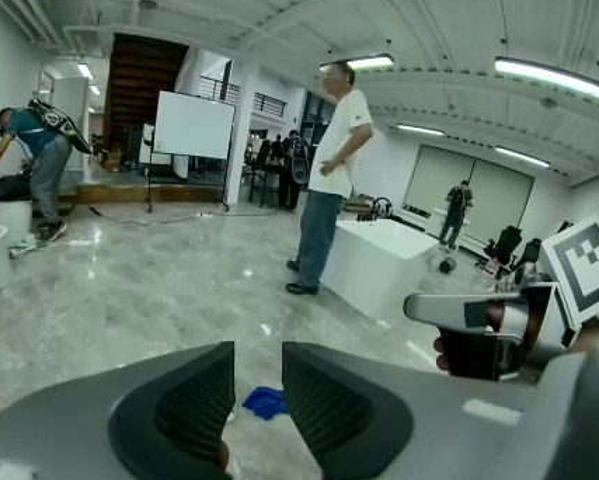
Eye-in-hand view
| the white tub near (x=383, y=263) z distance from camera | 1.54 meters |
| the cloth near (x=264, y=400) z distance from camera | 0.79 meters |
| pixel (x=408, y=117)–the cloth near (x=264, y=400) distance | 6.05 meters |
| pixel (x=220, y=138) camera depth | 2.92 meters |
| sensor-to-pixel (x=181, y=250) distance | 1.81 meters |
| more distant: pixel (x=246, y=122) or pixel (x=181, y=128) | pixel (x=246, y=122) |
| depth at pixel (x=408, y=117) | 4.63 meters |
